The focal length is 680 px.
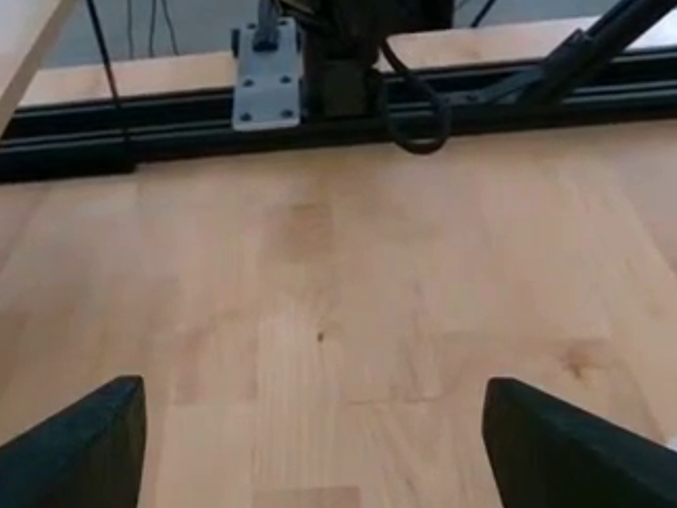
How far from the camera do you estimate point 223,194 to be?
47.6cm

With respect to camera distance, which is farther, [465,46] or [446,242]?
[465,46]

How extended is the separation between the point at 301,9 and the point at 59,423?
420 millimetres

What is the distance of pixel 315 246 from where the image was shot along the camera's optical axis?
43.1 centimetres

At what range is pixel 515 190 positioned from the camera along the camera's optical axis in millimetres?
466

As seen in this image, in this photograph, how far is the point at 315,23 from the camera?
469mm

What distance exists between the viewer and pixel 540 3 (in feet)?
8.573

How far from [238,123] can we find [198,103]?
2.07 inches

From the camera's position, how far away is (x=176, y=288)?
406 millimetres

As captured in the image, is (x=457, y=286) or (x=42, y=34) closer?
(x=42, y=34)

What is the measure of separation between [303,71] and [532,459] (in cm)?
45.1

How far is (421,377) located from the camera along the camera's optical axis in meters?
0.350

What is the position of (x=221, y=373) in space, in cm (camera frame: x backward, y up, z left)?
(-35.4, -6.4, 6.3)

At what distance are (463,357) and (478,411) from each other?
0.034 m

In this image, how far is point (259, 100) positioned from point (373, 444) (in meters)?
0.303

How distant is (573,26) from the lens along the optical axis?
639 mm

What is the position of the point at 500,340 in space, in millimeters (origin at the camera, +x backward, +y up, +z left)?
(-368, -46, -84)

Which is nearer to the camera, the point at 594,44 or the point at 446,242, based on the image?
the point at 446,242

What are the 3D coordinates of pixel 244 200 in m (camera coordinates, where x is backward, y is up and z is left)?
(-0.470, 0.037, 0.067)

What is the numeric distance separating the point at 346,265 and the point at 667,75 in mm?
305

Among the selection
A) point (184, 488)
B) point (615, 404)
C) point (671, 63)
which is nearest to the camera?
point (184, 488)

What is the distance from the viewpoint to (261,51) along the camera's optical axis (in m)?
0.589

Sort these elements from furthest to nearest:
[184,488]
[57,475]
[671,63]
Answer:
[671,63]
[184,488]
[57,475]
